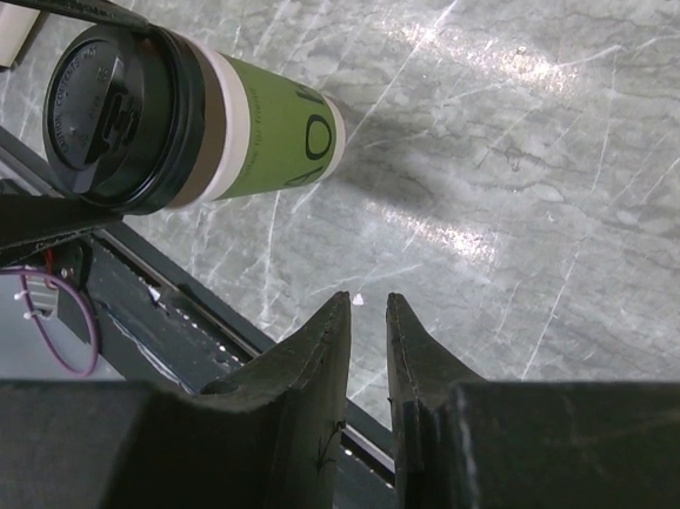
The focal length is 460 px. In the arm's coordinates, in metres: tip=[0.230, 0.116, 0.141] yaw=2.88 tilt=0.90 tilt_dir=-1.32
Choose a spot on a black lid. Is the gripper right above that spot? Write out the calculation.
Black lid: pixel (124, 105)
Spot straight below the gripper: (502, 252)
Gap right in the picture ≈ -0.115 m
Gap up in the picture ≈ 0.072 m
Picture right, in the arm's axes = (cos(yaw), sin(yaw)) = (cos(2.88), sin(2.88)) = (-0.966, 0.259)
Picture up, in the arm's axes = (-sin(yaw), cos(yaw)) = (-0.259, -0.966)
Move = gap right × picture right + gap up × picture up = -0.115 × (-0.966, 0.259) + 0.072 × (-0.259, -0.966) = (0.092, -0.099) m
Goal = tip + move = (0.230, 0.116) + (0.092, -0.099) = (0.322, 0.017) m
Distance to move = √(0.092² + (-0.099)²) = 0.135 m
Lined up (within 0.02 m)? 0.135 ≥ 0.02, so no
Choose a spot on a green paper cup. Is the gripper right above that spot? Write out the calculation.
Green paper cup: pixel (160, 122)
Spot straight below the gripper: (502, 252)
Gap right in the picture ≈ -0.100 m
Gap up in the picture ≈ 0.063 m
Picture right, in the arm's axes = (cos(yaw), sin(yaw)) = (cos(2.88), sin(2.88)) = (-0.966, 0.259)
Picture up, in the arm's axes = (-sin(yaw), cos(yaw)) = (-0.259, -0.966)
Move = gap right × picture right + gap up × picture up = -0.100 × (-0.966, 0.259) + 0.063 × (-0.259, -0.966) = (0.080, -0.087) m
Goal = tip + move = (0.230, 0.116) + (0.080, -0.087) = (0.310, 0.029) m
Distance to move = √(0.080² + (-0.087)²) = 0.118 m
Lined up (within 0.02 m)? 0.118 ≥ 0.02, so no
